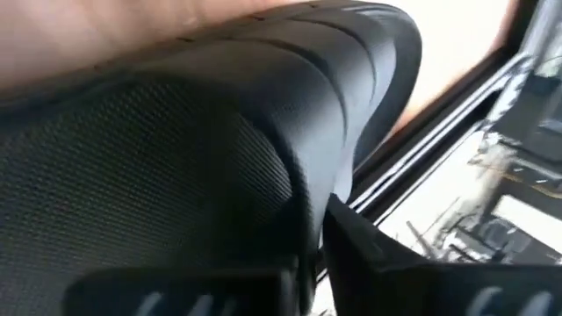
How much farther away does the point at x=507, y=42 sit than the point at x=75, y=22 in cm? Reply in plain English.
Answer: Depth difference is 18.7 centimeters.
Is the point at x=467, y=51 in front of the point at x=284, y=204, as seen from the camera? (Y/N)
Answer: N
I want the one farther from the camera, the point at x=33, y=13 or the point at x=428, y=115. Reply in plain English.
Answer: The point at x=428, y=115, it's more distant.
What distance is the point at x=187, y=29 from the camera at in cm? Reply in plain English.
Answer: 9.3 centimeters from the camera.
